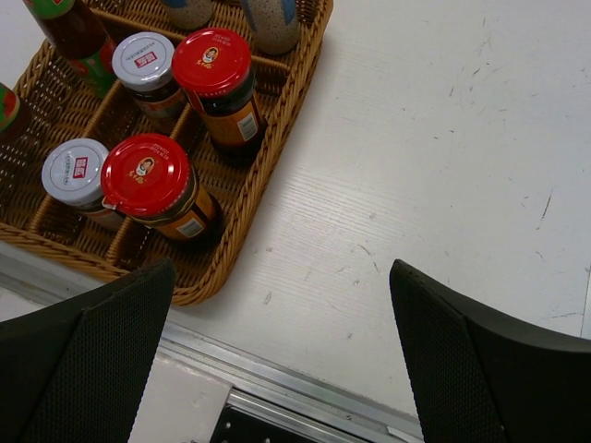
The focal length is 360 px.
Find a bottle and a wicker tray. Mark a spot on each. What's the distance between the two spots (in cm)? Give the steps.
Bottle: at (75, 31), depth ≈ 33.9 cm
Wicker tray: at (40, 225), depth ≈ 34.8 cm
Gap in the image plane ≈ 18.8 cm
Depth gap = 34.8 - 33.9 = 0.9 cm
Distance = sqrt(gap in the image plane^2 + depth gap^2) = sqrt(18.8^2 + 0.9^2) = 18.8 cm
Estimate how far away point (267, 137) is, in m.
0.36
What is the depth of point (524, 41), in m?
0.46
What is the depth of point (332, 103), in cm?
43.9
